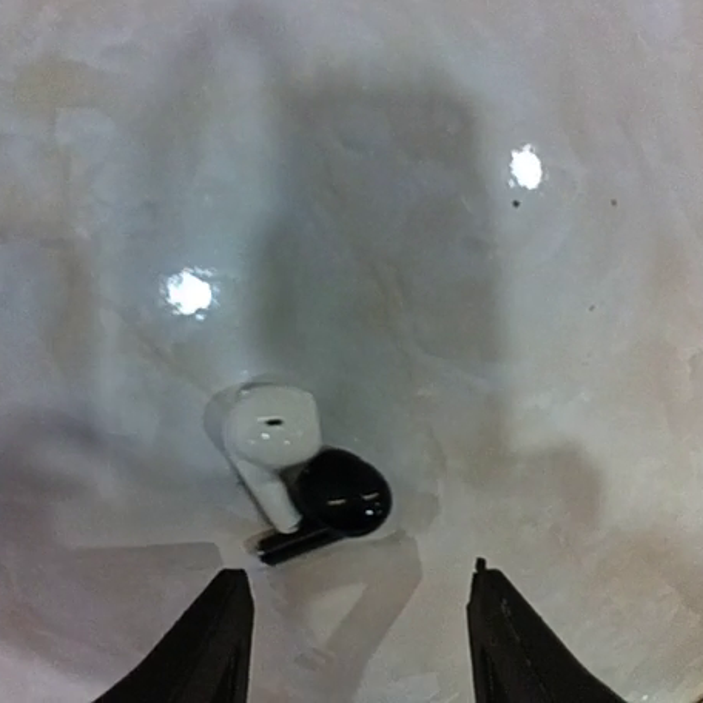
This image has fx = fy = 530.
Is the white bud at pixel (267,430) positioned to the right of the end effector?

nope

Which vertical image direction gets the gripper lined up with the white bud at pixel (267,430)?

up

Is the black bud at pixel (341,492) more than 9 mm off-axis relative to the gripper?

yep

